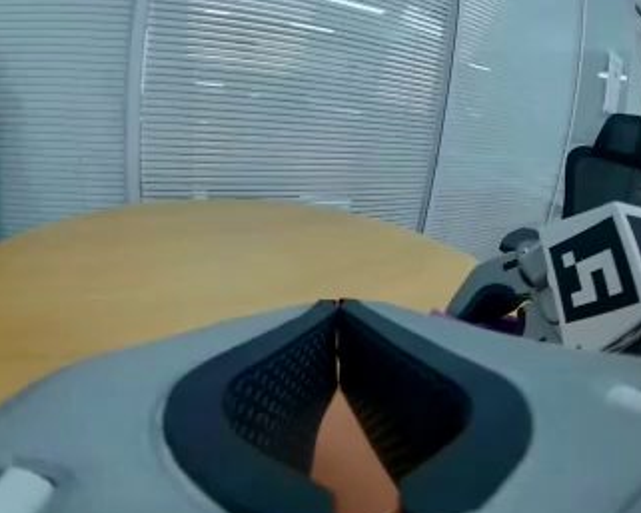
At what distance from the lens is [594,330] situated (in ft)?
0.471

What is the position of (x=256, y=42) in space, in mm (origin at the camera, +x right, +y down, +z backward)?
(-206, -614, -731)

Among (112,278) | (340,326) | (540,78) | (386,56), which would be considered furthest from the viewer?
(540,78)

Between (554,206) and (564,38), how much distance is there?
3.601 ft

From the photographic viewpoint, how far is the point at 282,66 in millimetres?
791

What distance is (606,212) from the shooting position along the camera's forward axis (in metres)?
0.135

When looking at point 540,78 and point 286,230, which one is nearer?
point 286,230

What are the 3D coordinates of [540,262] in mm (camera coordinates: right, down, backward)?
(151, 13, -186)

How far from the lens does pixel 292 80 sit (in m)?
0.822

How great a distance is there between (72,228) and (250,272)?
411 millimetres

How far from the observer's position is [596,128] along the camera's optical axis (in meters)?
1.575

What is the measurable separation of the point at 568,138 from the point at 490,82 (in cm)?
92.2

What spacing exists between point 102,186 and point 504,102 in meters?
1.665

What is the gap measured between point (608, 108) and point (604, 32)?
606 millimetres

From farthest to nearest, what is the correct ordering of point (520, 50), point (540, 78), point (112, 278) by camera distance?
1. point (540, 78)
2. point (520, 50)
3. point (112, 278)

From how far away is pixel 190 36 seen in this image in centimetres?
66.8

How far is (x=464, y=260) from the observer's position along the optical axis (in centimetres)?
65.7

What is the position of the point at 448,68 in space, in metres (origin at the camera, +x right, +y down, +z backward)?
(0.514, -0.720, -0.967)

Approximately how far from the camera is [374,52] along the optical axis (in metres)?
0.850

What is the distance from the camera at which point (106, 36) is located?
60.5 centimetres

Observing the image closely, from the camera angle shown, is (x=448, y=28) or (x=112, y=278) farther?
(x=448, y=28)

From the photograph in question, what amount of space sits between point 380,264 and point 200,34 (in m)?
0.788

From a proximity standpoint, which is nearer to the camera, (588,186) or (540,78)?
(588,186)
